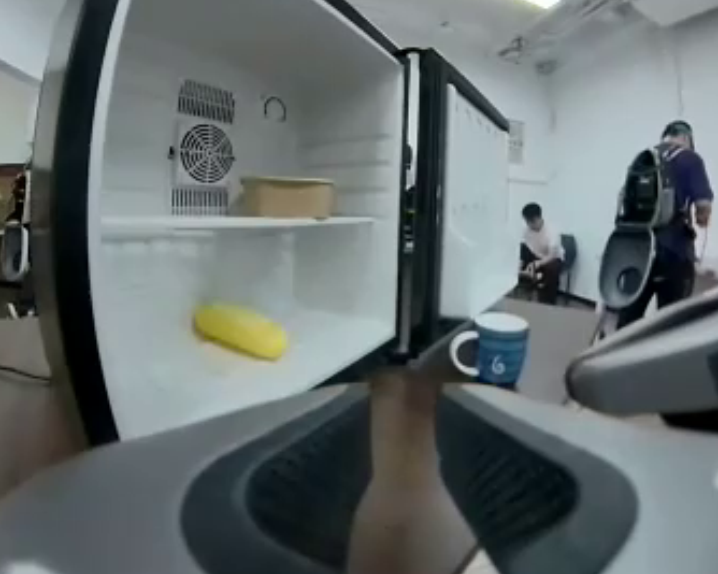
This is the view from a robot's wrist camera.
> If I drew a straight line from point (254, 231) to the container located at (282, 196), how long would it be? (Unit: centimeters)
18.1 cm
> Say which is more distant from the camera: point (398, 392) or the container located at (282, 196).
point (398, 392)
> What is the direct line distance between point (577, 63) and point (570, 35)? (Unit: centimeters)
44.3 cm
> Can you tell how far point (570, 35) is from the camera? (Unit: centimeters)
280.6 cm
